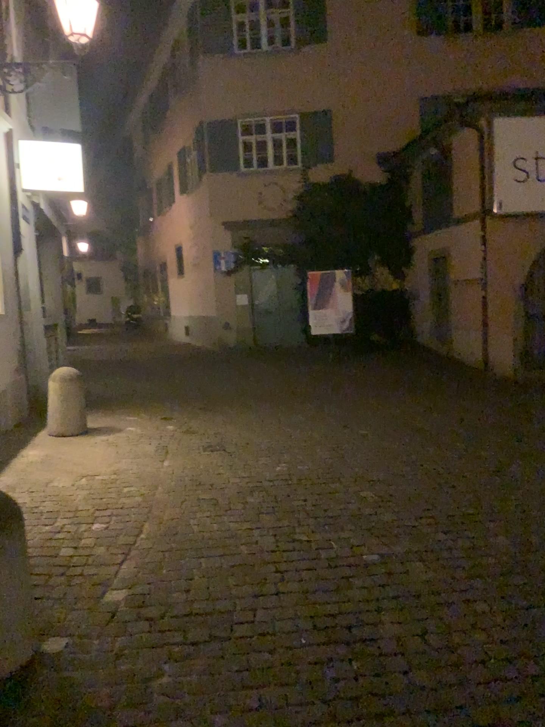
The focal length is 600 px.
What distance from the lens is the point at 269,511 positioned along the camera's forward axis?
4.00 meters

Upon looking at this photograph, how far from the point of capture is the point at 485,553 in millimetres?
3367

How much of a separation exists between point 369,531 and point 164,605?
4.60ft

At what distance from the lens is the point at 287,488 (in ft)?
14.5

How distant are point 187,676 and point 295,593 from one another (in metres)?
0.77

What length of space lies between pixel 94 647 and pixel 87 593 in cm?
47

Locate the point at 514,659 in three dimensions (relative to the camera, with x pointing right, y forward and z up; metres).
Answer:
(0.97, 2.42, -1.22)

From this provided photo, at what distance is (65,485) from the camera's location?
178 inches

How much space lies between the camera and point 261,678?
7.45 feet

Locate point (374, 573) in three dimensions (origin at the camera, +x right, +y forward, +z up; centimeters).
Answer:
(53, 312, -113)

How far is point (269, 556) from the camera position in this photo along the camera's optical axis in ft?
10.9

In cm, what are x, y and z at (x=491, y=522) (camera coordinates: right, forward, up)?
(138, 380, -105)

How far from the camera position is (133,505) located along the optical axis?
4.09 metres

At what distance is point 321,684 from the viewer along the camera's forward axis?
224 cm

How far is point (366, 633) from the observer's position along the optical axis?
8.44 ft
